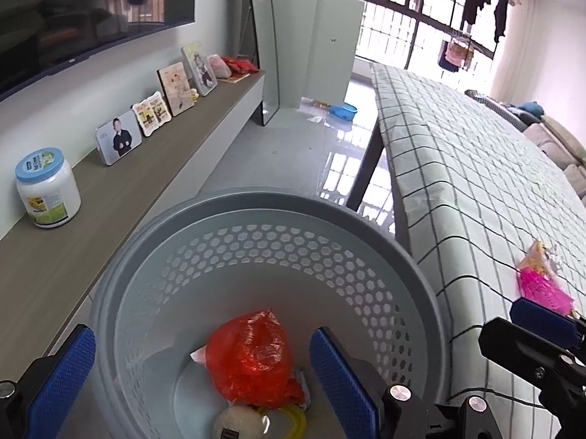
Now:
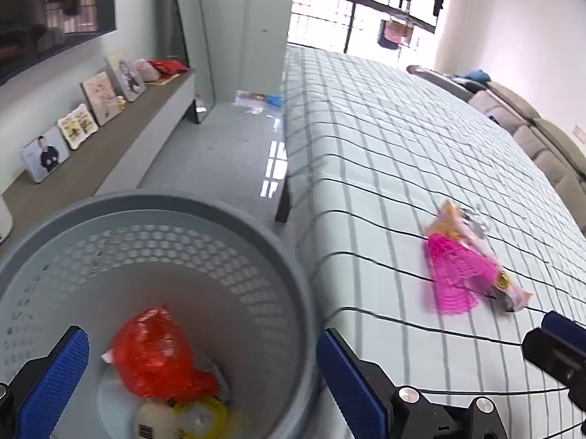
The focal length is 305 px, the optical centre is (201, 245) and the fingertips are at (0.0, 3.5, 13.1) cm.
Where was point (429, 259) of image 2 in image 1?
[521, 290]
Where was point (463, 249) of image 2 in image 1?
[548, 284]
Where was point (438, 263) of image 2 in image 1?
[530, 294]
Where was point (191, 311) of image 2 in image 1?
[292, 317]
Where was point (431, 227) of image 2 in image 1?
[523, 261]
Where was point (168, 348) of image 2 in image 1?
[276, 353]
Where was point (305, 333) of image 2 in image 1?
[439, 348]
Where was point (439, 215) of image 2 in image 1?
[528, 251]
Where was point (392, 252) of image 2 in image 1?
[499, 280]
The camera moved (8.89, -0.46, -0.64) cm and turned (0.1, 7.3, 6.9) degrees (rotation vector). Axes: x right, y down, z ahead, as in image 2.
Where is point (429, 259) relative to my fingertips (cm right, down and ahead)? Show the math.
Match in image 1: (521, 290)
Lens distortion: too large to triangulate
Depth by eye ≈ 20.5 cm
Right of the camera ≈ 19.2 cm
Down from the camera ≈ 1.2 cm
Offset = (right, down, depth) − fingertips = (19.2, 1.2, 20.5) − (0.0, 3.5, 13.1) = (19.2, -2.3, 7.4) cm
If I closed now, would that point be between the fingertips? no
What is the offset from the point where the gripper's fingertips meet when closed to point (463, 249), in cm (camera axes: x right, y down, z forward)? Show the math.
Match in image 1: (548, 284)
Lens distortion: too large to triangulate
Depth by eye ≈ 18.3 cm
Right of the camera ≈ 21.8 cm
Down from the camera ≈ 0.3 cm
Offset = (right, down, depth) − fingertips = (21.8, 0.3, 18.3) − (0.0, 3.5, 13.1) = (21.8, -3.2, 5.2) cm
If I closed now, would that point be between the fingertips? no
